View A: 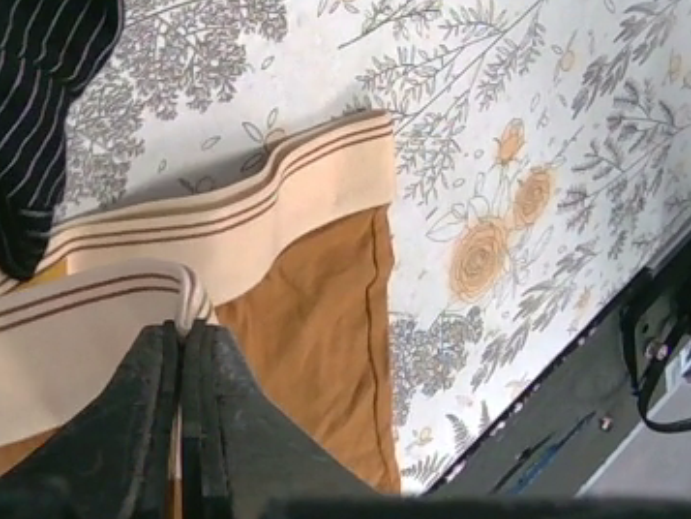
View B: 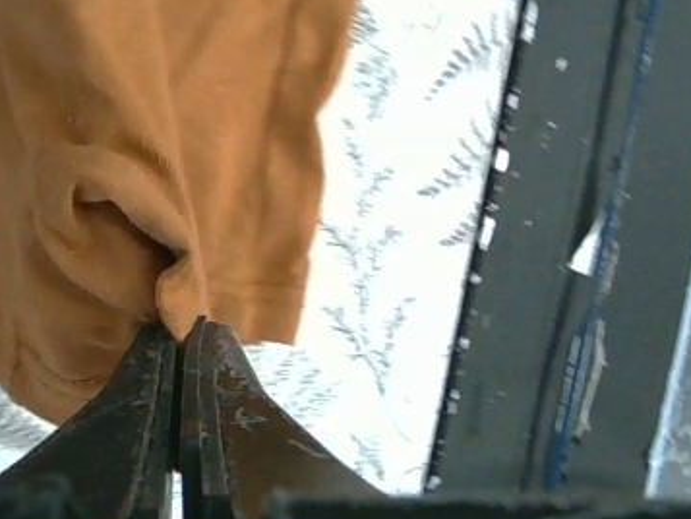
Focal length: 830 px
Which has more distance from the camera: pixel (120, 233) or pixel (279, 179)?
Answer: Pixel (279, 179)
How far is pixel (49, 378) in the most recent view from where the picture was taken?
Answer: Approximately 6.4in
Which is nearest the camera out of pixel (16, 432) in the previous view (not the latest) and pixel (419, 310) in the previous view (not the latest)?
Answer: Pixel (16, 432) in the previous view (not the latest)
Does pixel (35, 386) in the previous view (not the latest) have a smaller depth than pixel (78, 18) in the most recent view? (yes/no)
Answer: No
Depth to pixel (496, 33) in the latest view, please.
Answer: Approximately 11.4in
